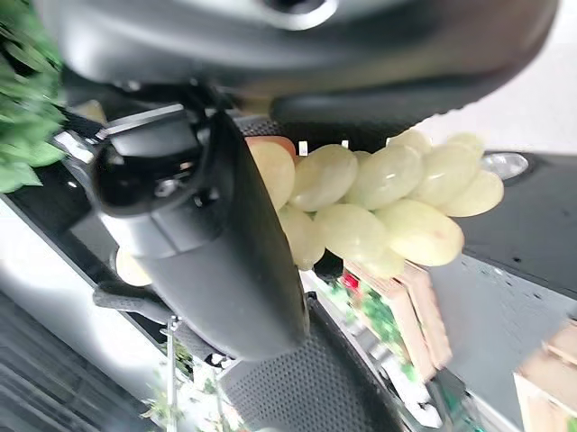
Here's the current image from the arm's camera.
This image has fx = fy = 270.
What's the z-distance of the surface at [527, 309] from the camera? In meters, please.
0.461 m
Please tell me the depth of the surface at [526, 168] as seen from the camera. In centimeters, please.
66.9 cm
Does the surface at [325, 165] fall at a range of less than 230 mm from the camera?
Yes
